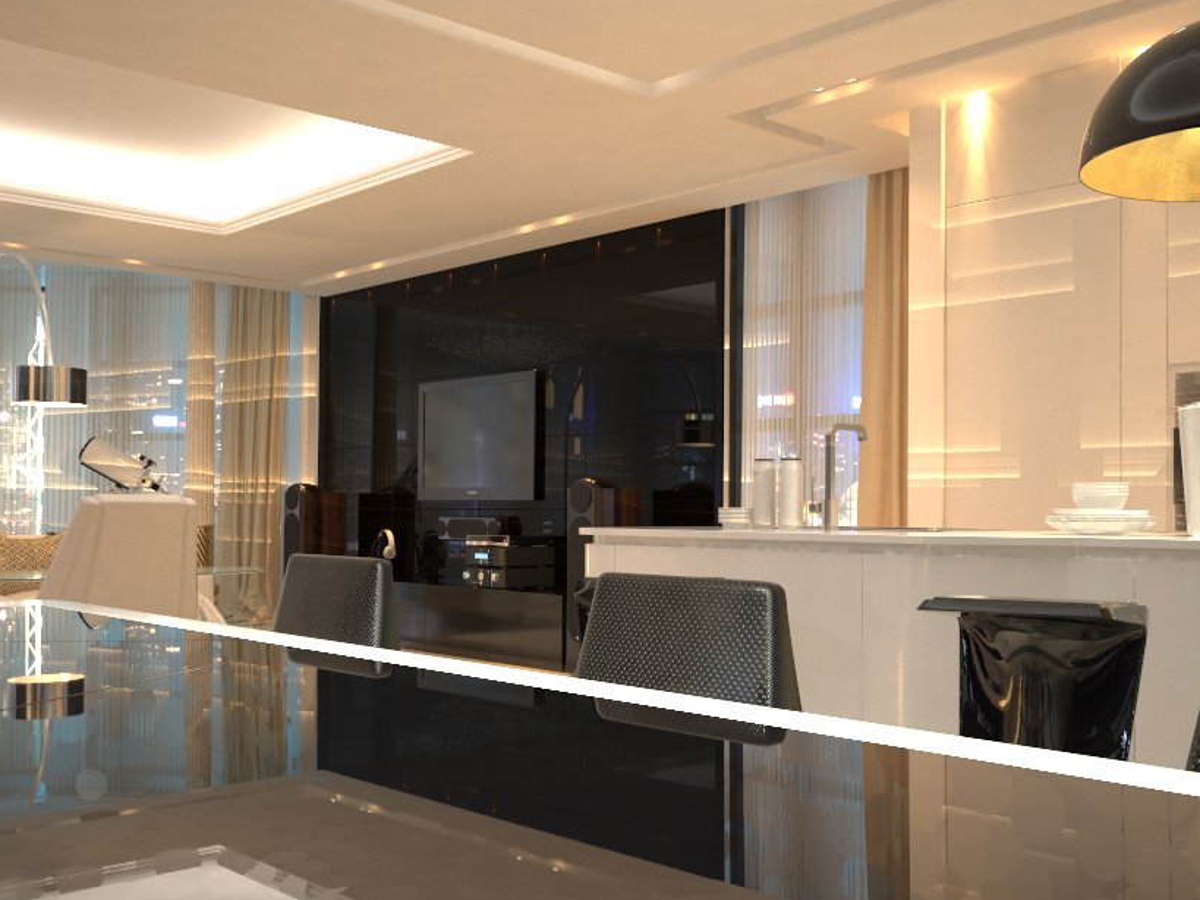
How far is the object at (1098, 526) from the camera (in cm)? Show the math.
Edges: (1046, 520), (1149, 526)
True span ≈ 25.7 cm
Span in pixels = √((1149 - 1046)² + (526 - 520)²) = 103 px
Focal length ≈ 1300 px
Depth = focal length · true span / span in pixels = 1300 · 25.7 / 103 = 324.4 cm
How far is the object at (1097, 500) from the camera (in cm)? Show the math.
Edges: (1073, 498), (1127, 498)
True span ≈ 13.4 cm
Span in pixels = 1127 - 1073 = 54 px
Depth = focal length · true span / span in pixels = 1300 · 13.4 / 54 = 322.6 cm
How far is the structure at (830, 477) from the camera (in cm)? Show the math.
Edges: (857, 423), (822, 529)
True span ≈ 32.8 cm
Span in pixels = √((857 - 822)² + (529 - 423)²) = 112 px
Depth = focal length · true span / span in pixels = 1300 · 32.8 / 112 = 380.7 cm
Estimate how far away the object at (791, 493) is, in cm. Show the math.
Edges: (790, 458), (790, 527)
True span ≈ 20.6 cm
Span in pixels = 527 - 458 = 69 px
Depth = focal length · true span / span in pixels = 1300 · 20.6 / 69 = 388.1 cm
